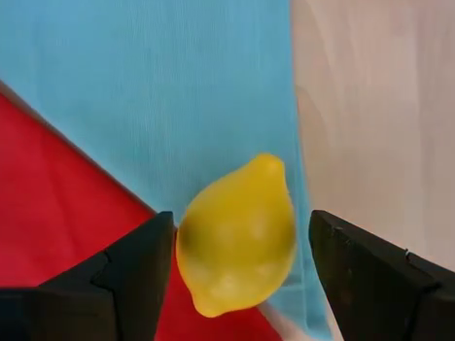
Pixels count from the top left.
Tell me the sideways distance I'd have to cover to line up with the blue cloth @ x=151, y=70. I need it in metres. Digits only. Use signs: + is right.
-0.033
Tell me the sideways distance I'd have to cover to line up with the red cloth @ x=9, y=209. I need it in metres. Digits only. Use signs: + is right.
-0.103
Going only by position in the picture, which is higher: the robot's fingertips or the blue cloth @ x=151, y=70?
the blue cloth @ x=151, y=70
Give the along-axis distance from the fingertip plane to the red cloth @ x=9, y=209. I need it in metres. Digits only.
0.036
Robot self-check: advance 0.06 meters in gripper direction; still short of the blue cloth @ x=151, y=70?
no
